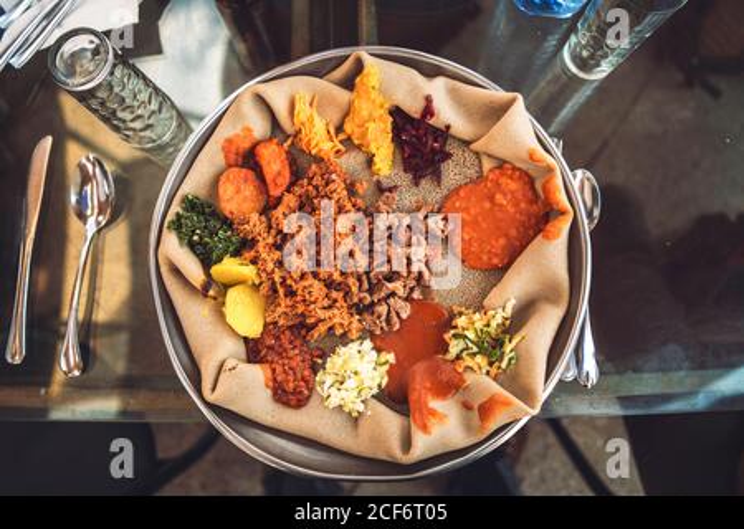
Prompt: Distance of the ethiopian food platter @ (367, 266) from the lens in cm?
Response: 85.0

Prompt: Distance of the clear water glass @ (118, 93) from the lens in cm?
Response: 82.2

Prompt: Distance of the metal knife @ (27, 250) from the lens in cm?
Response: 88.3

Prompt: Distance of point (533, 96) from the lens in cm?
Response: 91.9

Prompt: Distance of the round serving tray @ (311, 450) from the lens in cm?
Response: 83.6

Prompt: Distance of the metal spoon @ (93, 219) from the lens in cm?
Response: 88.9

